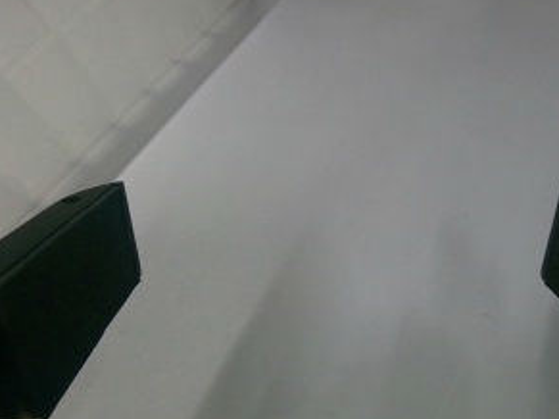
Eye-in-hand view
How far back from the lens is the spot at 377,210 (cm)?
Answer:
Maybe 14.7 cm.
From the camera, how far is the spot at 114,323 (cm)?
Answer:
It's roughly 14.4 cm from the lens.
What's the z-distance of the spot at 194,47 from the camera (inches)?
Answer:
It's roughly 9.0 in from the lens.
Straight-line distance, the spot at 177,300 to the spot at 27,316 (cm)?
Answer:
My estimate is 8.1 cm.
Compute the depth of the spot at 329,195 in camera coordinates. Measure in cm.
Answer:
Roughly 15.5 cm from the viewpoint.
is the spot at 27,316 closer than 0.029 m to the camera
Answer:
nope
